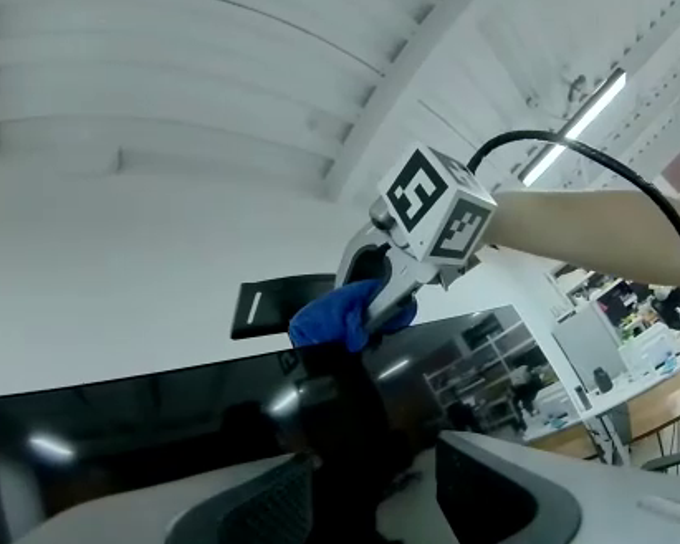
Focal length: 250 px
What depth would a depth sensor at the camera report for point (282, 195) (meters)? Just the number. 1.31
Please tell me the depth of point (460, 227) as seen from the camera. In meters, please. Just the number. 0.18
What's the distance to point (586, 404) from the camera position (meters)? Just the number. 1.26
What is the range offset of point (351, 151) behind point (167, 288) (meters)? Just the number. 0.62
Let me check the distance from point (460, 227) to point (268, 146). In meters, please. Just the number. 1.32
Taking depth into account, what's the distance between point (282, 195) and point (351, 151) (meters)? Just the number. 0.44
